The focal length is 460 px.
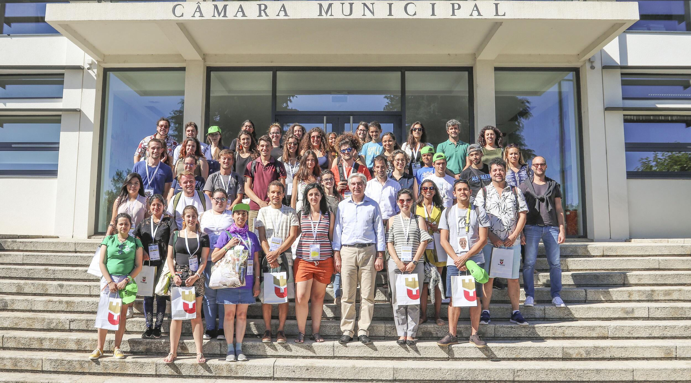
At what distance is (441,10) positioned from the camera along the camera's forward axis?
727cm

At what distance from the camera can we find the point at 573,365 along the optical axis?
467 centimetres

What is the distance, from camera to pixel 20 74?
29.2 feet

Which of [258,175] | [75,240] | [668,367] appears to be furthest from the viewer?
[75,240]

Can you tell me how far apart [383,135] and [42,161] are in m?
6.75

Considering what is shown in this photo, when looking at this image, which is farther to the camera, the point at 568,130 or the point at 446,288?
the point at 568,130

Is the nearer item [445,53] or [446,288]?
[446,288]

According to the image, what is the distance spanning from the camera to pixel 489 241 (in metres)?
5.21

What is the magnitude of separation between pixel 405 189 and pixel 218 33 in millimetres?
4874

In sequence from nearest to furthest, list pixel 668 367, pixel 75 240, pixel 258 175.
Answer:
pixel 668 367, pixel 258 175, pixel 75 240

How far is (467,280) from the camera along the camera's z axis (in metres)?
4.77

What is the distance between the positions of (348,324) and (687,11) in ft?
30.4

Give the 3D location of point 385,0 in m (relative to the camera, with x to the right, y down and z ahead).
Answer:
(0.64, -3.07, 7.42)

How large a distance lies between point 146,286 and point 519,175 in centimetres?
465

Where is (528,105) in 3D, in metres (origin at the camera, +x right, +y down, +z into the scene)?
(3.63, -1.70, 9.12)

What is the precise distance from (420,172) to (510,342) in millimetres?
2346

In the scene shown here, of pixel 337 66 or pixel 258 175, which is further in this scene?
pixel 337 66

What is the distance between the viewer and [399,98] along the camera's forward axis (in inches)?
360

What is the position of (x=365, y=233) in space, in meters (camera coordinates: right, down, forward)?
(0.21, 0.46, 5.00)

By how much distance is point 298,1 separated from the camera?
733 cm

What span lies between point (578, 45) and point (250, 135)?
622 centimetres

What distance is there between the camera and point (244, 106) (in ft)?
30.1

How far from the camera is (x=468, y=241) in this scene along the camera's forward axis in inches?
195
